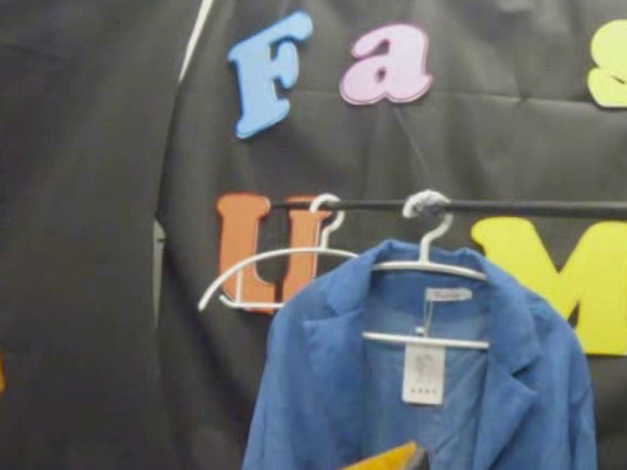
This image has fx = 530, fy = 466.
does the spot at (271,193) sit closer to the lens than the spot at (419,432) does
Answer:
No.
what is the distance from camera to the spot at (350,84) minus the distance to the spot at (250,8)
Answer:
-18.8 cm.
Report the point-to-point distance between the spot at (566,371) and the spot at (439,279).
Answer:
19.4 cm.
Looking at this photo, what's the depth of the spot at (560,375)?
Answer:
49.7 cm.
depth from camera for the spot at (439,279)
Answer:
59.9 cm.
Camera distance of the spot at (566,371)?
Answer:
50.0 cm.
